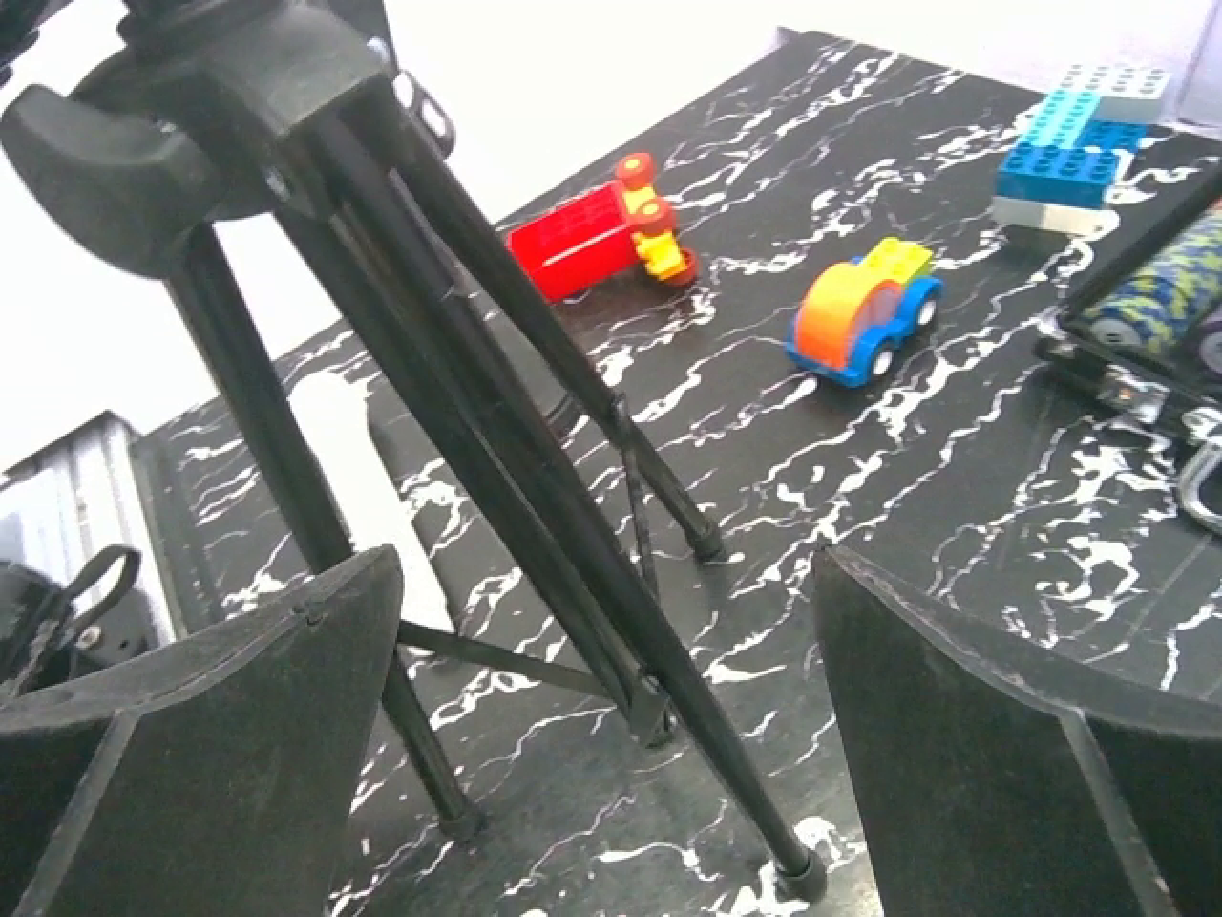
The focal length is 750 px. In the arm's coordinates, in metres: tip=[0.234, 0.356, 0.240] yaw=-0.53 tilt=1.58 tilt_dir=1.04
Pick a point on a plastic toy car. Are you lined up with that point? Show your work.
Plastic toy car: pixel (867, 304)
Spot straight below the gripper: (745, 852)
Gap right in the picture ~ 0.107 m
Gap up in the picture ~ 0.261 m
Picture right, in the arm's axes = (cos(yaw), sin(yaw)) = (cos(-0.53), sin(-0.53)) = (0.863, -0.506)
Picture up, in the arm's axes = (-sin(yaw), cos(yaw)) = (0.506, 0.863)
Move = gap right * picture right + gap up * picture up = 0.107 * (0.863, -0.506) + 0.261 * (0.506, 0.863) = (0.224, 0.171) m
Goal = tip + move = (0.234, 0.356) + (0.224, 0.171) = (0.458, 0.527) m
Length of the move = sqrt(0.224**2 + 0.171**2) = 0.282 m
Lined up (within 0.02 m)? 0.282 >= 0.02, so no
